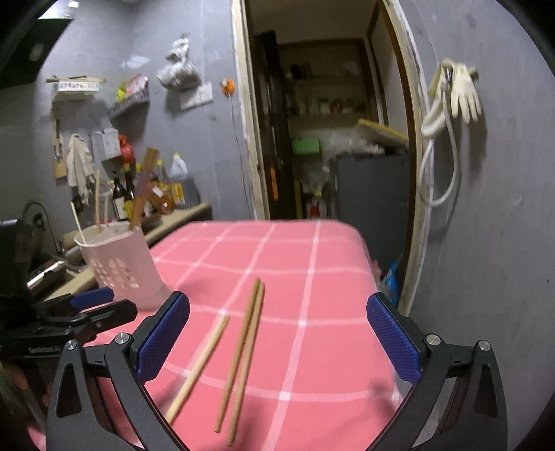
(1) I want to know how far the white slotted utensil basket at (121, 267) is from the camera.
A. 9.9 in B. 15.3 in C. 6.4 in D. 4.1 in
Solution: A
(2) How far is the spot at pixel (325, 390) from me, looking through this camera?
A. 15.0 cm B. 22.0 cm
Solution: A
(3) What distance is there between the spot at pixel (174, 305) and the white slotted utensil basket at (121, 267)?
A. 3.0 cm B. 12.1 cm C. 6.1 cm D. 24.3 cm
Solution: D
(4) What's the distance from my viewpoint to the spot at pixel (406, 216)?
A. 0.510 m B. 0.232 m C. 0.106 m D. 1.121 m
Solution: D
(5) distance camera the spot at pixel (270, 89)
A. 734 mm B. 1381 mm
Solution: B
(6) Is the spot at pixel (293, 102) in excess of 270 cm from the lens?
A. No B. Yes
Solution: A
